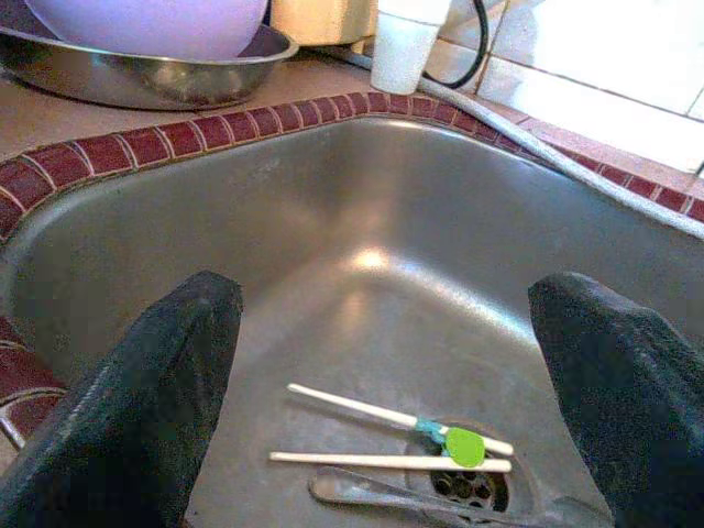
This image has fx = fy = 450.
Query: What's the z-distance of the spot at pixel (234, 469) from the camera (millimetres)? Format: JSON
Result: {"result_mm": 246}
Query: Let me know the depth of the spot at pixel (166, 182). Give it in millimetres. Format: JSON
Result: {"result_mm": 208}
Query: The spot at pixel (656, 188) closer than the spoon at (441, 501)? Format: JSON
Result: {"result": false}
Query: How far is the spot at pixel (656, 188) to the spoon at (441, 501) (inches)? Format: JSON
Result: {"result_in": 9.6}
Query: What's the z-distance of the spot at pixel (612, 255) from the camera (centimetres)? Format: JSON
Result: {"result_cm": 30.0}
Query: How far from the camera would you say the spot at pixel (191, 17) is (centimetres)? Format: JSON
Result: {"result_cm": 22.2}
